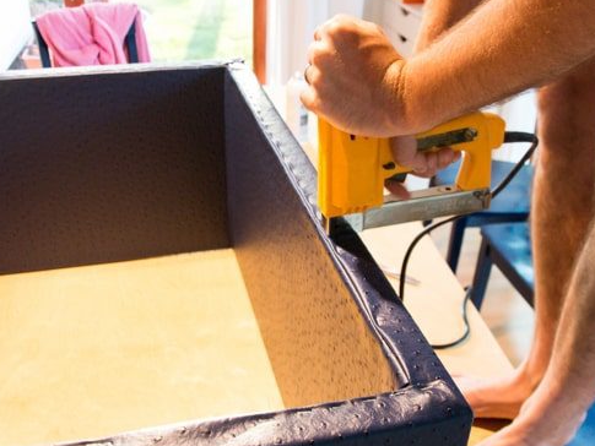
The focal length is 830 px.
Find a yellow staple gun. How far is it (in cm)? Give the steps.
Pixel: (377, 163)
Edges: (318, 185), (490, 161)
Apparent size = sqrt((490 - 318)**2 + (185 - 161)**2) = 174 px
Actual size ~ 21.0 cm
Depth = focal length * actual size / apparent size = 830 * 21.0 / 174 = 100.2 cm
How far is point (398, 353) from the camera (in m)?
0.817
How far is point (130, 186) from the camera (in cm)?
142.8
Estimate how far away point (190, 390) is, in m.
1.186
